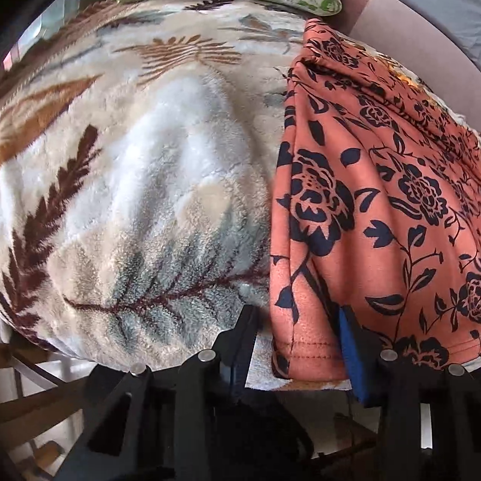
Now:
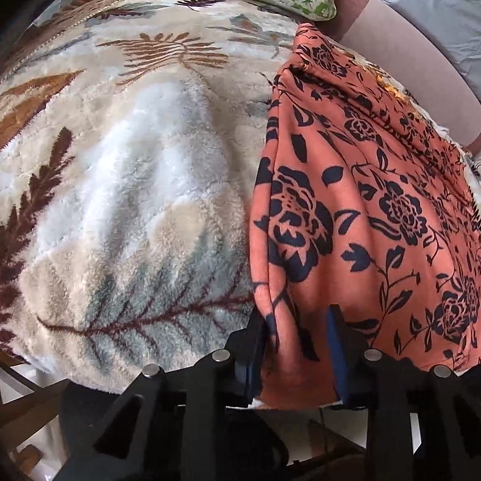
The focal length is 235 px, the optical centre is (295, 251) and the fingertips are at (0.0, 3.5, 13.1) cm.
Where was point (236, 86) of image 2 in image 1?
[252, 80]
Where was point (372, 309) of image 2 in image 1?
[396, 285]
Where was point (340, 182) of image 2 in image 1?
[359, 163]
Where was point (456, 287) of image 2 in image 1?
[480, 268]
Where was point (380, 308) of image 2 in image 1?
[404, 285]
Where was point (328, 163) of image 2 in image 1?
[346, 146]
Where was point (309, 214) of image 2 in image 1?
[330, 192]
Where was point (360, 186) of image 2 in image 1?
[378, 167]
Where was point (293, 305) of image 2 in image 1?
[317, 278]
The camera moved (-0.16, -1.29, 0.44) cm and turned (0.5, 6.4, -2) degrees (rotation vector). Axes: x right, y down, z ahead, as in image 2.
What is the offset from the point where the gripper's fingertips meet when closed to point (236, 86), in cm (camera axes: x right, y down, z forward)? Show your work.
In image 1: (252, 80)
Lens distortion: too large to triangulate
Estimated depth ≈ 15.2 cm
Right of the camera ≈ -4.8 cm
Down from the camera ≈ -13.5 cm
Offset = (right, down, depth) - fingertips = (-4.8, -13.5, 15.2) - (0.0, 3.5, 13.1) = (-4.8, -17.0, 2.1) cm
Between the fingers? no
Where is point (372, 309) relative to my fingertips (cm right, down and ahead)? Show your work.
In image 1: (396, 285)
Lens distortion: too large to triangulate
Estimated depth ≈ 15.1 cm
Right of the camera ≈ 5.2 cm
Down from the camera ≈ 4.0 cm
Offset = (right, down, depth) - fingertips = (5.2, 4.0, 15.1) - (0.0, 3.5, 13.1) = (5.2, 0.5, 2.0) cm
Between the fingers? no
